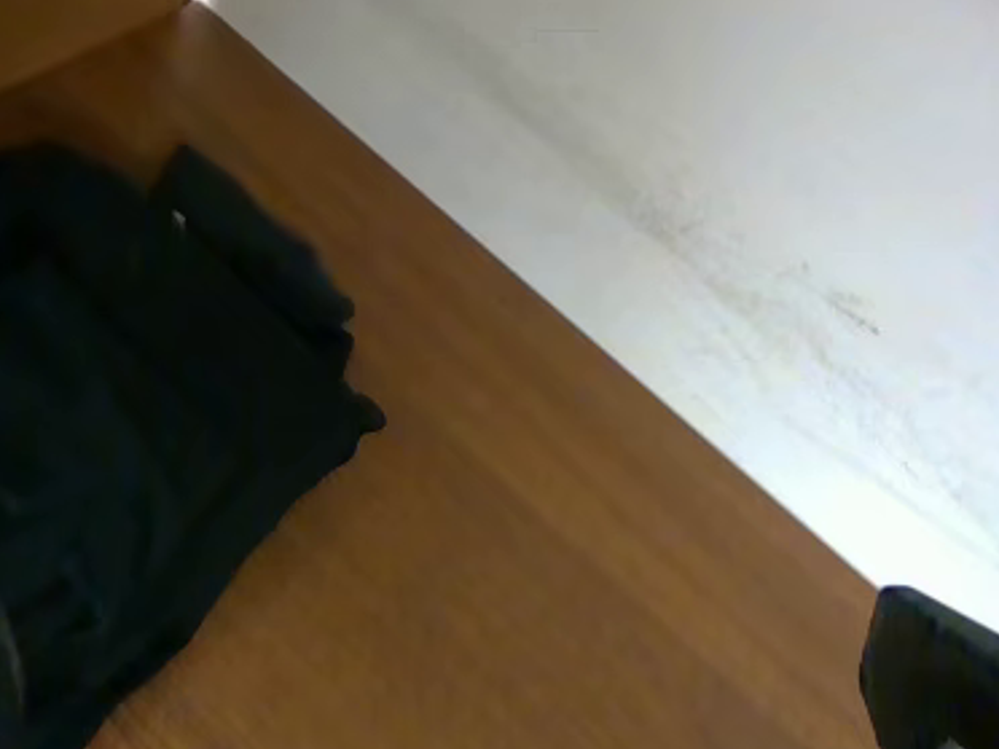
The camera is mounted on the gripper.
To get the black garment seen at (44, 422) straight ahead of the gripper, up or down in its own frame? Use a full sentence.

In gripper coordinates, pointing straight at the black garment seen at (44, 422) requires the gripper to move down.

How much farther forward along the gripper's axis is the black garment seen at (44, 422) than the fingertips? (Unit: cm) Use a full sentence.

Moving straight along its axis, the tool tip reaches the level of the black garment seen at (44, 422) after 29 centimetres.

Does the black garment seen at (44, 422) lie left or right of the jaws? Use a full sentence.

Compared with the jaws, the black garment seen at (44, 422) is off to the left.

